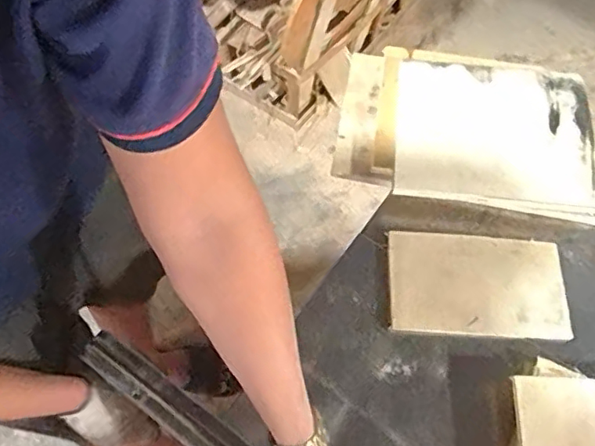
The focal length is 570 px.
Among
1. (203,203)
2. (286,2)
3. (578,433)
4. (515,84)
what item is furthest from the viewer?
(286,2)

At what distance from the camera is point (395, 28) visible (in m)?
1.722

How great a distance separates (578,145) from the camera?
684 millimetres

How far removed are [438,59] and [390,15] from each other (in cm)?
95.6

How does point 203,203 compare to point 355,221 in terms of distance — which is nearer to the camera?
point 203,203

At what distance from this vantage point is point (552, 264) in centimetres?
65.8

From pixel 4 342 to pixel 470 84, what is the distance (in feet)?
2.031

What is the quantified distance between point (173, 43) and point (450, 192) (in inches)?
17.03

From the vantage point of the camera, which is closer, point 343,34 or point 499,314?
point 499,314

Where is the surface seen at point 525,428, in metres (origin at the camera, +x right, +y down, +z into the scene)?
(0.220, 0.198, 0.561)

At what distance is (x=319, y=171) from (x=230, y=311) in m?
1.107

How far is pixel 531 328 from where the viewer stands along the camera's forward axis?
0.625 m

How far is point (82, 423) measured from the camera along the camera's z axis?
24.25 inches

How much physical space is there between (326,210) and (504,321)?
0.864 meters

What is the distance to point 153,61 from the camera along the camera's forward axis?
0.293 m

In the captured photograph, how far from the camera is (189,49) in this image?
11.93 inches

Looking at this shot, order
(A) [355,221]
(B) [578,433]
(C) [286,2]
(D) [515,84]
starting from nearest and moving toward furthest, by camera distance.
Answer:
(B) [578,433] → (D) [515,84] → (C) [286,2] → (A) [355,221]

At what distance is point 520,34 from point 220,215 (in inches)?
61.80

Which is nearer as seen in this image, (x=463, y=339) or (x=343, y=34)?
(x=463, y=339)

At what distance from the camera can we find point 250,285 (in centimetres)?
41.2

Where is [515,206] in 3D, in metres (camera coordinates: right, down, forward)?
(0.249, -0.018, 0.664)

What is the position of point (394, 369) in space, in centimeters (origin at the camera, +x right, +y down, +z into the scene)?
(10.3, 15.6, 61.2)

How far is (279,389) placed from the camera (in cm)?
45.0
